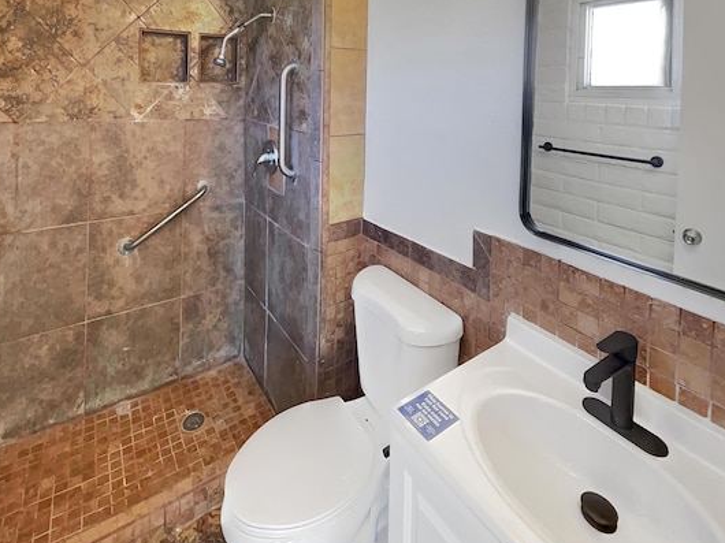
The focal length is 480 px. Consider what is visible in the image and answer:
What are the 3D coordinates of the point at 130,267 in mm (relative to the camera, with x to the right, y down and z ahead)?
(-1093, -19, 2190)

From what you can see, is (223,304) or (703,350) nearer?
(703,350)

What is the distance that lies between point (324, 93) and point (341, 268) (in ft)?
2.05

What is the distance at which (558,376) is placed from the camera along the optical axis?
3.64 feet

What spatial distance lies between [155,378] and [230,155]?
47.0 inches

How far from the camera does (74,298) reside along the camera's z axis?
6.76 ft

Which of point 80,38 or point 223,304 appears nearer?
point 80,38

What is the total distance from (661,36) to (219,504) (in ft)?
6.55

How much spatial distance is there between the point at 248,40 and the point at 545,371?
1.99 metres

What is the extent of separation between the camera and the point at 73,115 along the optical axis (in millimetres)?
1919

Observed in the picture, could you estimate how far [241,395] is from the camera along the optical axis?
2385mm

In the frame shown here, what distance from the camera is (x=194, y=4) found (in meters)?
2.11

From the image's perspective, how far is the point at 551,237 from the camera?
110 cm

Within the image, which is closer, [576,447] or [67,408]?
[576,447]

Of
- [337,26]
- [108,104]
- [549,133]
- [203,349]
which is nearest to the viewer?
[549,133]

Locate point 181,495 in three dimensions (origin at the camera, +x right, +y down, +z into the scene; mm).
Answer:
(-692, 855, 1772)

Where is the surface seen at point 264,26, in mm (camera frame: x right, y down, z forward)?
(-430, -1066, 2077)

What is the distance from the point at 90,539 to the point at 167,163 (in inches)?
61.1

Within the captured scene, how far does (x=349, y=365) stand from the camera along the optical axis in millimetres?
1929

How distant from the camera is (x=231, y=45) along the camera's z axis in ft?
7.43

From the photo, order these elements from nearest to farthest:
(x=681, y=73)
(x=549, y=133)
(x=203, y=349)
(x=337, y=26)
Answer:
(x=681, y=73)
(x=549, y=133)
(x=337, y=26)
(x=203, y=349)

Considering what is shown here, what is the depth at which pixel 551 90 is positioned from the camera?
3.55 feet

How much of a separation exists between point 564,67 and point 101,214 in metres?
1.90
